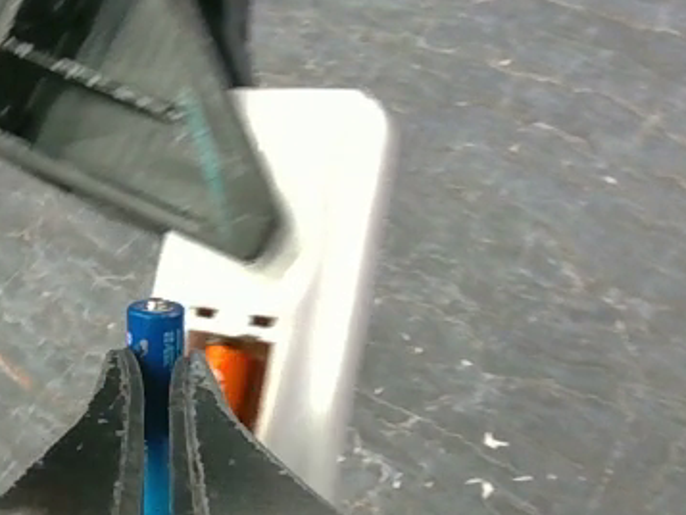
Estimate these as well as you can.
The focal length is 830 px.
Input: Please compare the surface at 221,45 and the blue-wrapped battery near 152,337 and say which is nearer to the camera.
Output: the blue-wrapped battery near 152,337
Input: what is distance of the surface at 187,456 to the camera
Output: 0.096 m
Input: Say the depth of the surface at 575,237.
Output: 0.499 m
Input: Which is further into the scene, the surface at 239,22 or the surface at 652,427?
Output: the surface at 652,427
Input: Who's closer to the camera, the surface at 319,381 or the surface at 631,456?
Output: the surface at 319,381
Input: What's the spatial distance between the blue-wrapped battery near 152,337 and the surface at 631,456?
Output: 0.337 m
